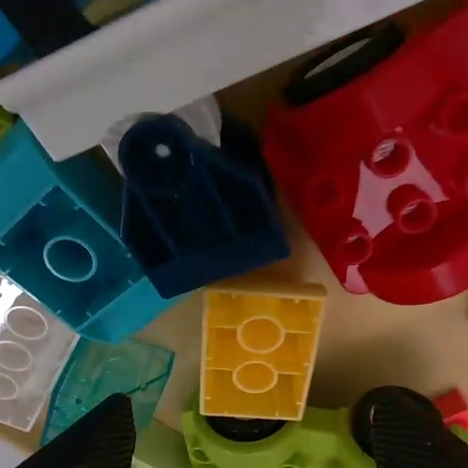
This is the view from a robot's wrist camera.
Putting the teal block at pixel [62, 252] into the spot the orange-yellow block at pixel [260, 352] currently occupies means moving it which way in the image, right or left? Right
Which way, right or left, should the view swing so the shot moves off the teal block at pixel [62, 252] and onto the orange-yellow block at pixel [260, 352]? Right
